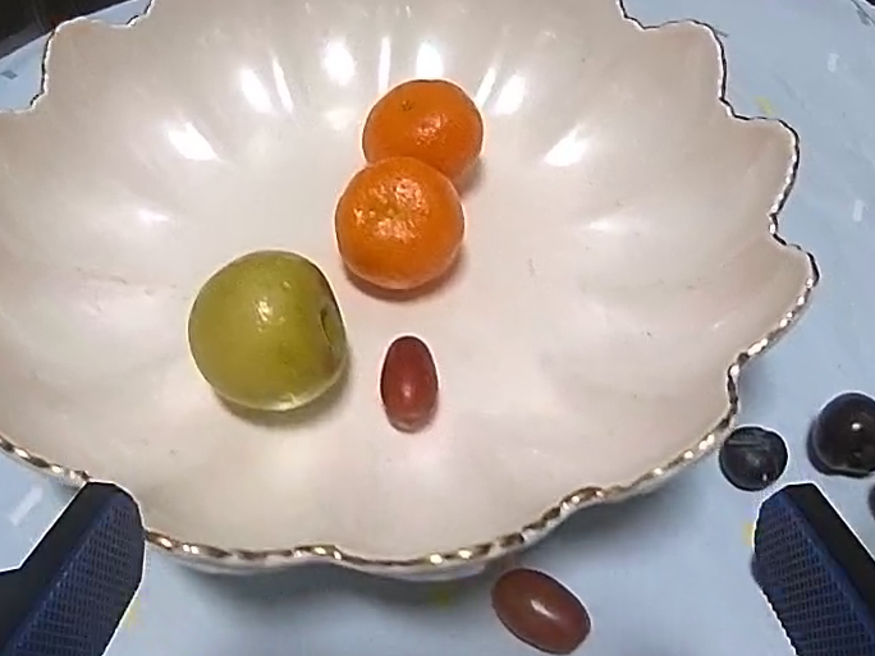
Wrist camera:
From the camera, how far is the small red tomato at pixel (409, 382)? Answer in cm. Roughly 23.7 centimeters.
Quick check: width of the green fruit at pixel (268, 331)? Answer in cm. Roughly 4.6 centimeters.
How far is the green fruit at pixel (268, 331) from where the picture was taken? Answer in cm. Roughly 21.6 centimeters.
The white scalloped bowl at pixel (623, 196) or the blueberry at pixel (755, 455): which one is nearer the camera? The blueberry.
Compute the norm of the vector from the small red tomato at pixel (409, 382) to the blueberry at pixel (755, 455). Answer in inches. Roughly 4.4 inches.
